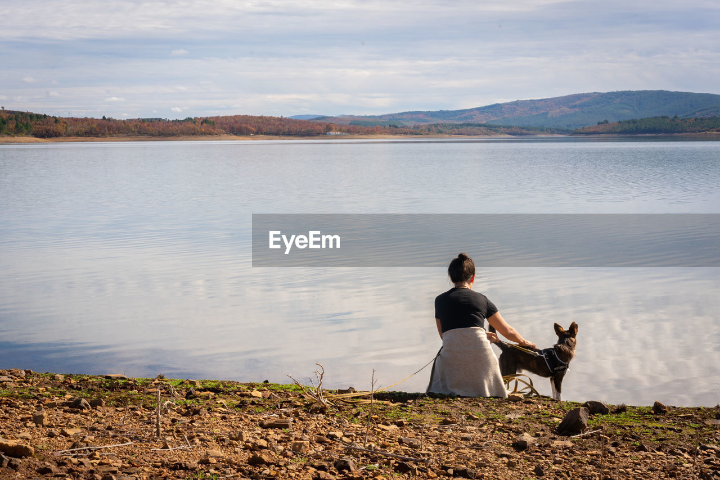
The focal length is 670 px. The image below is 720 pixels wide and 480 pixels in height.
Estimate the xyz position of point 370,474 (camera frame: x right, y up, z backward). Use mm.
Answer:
(60, -1343, -3842)

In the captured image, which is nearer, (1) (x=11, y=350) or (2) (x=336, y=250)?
(1) (x=11, y=350)

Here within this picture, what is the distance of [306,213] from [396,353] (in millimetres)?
12988

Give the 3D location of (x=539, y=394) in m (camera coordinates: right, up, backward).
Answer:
(1.67, -1.43, -6.23)

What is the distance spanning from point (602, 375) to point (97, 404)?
464 centimetres

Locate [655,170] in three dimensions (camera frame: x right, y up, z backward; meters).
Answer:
(16.38, 3.86, -37.22)

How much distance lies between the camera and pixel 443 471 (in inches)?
153

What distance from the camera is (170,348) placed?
7.51 m

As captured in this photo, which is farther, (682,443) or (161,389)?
(161,389)

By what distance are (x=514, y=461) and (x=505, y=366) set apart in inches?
83.5

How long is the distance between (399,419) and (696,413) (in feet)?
7.80

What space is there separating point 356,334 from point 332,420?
3.05 meters

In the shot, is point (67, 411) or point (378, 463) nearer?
point (378, 463)

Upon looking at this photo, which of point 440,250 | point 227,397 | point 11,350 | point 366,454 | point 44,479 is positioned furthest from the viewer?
point 440,250

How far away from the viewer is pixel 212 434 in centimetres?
436

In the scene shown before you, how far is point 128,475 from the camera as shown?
3604mm

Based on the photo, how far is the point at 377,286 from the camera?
10328 millimetres

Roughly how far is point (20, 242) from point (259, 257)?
5.95m

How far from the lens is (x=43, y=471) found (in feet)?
11.5

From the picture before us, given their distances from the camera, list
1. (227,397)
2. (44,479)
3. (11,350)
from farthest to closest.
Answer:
1. (11,350)
2. (227,397)
3. (44,479)

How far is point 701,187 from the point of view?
26.8 meters

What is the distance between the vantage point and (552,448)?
14.4 feet

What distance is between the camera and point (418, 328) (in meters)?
8.12
